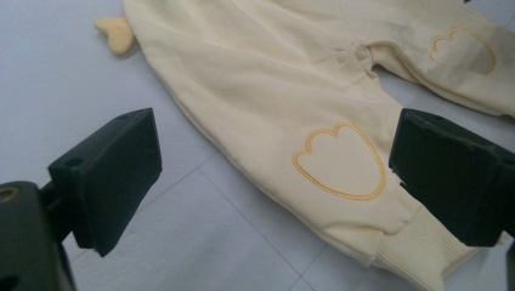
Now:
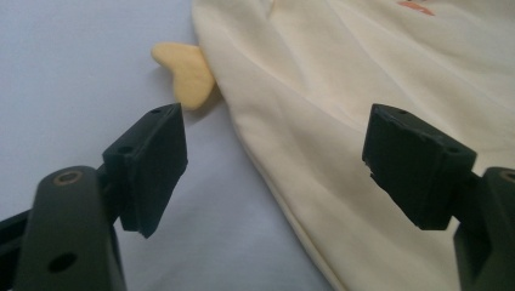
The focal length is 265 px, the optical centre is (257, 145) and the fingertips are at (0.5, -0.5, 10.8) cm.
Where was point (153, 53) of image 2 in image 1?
[95, 25]
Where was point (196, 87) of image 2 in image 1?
[122, 39]
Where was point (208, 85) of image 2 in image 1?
[130, 37]
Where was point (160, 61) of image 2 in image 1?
[99, 28]
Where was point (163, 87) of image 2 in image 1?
[101, 43]
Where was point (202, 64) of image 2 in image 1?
[126, 26]
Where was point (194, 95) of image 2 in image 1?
[122, 44]
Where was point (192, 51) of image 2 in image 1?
[120, 21]
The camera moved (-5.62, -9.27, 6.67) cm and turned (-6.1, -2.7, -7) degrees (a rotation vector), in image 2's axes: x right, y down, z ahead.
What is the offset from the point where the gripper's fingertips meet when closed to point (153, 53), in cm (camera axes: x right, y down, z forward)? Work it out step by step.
In image 1: (95, 25)
Lens distortion: small
With the camera's turn undone = (95, 25) rotated by (6.1, 2.7, 7) degrees = (121, -26)
Shift in y = -26 − 53 = -79 px
Pixels from centre = -26 − 145 = -171 px
Depth = (focal length × move down − pixels from centre × move ahead) / shift = (265 × (-9.27) − (-171) × 6.67) / (-79) = (-2456.55 − (-1140.57)) / (-79) = -1315.98 / (-79) = 16.7 cm
Right of the camera = (x − centre x) × depth / focal length = (153 − 257) × 16.7 / 265 = -6.6 cm
Down from the camera = (y − centre y) × depth / focal length = (53 − 145) × 16.7 / 265 = -5.8 cm
From the fingertips = (right, down, depth) − fingertips = (-6.6, -5.8, 16.7) − (0.5, -0.5, 10.8) = (-7.1, -5.3, 5.9) cm
Would the fingertips close on that exact spot? no
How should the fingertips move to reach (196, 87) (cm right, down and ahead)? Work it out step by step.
In image 1: (122, 39)
Lens distortion: small
With the camera's turn undone = (122, 39) rotated by (6.1, 2.7, 7) degrees = (147, -8)
Shift in y = -8 − 87 = -95 px
Pixels from centre = -8 − 145 = -153 px
Depth = (focal length × move down − pixels from centre × move ahead) / shift = (265 × (-9.27) − (-153) × 6.67) / (-95) = (-2456.55 − (-1020.51)) / (-95) = -1436.04 / (-95) = 15.1 cm
Right of the camera = (x − centre x) × depth / focal length = (196 − 257) × 15.1 / 265 = -3.5 cm
Down from the camera = (y − centre y) × depth / focal length = (87 − 145) × 15.1 / 265 = -3.3 cm
From the fingertips = (right, down, depth) − fingertips = (-3.5, -3.3, 15.1) − (0.5, -0.5, 10.8) = (-4.0, -2.8, 4.3) cm
Would the fingertips close on that exact spot? no
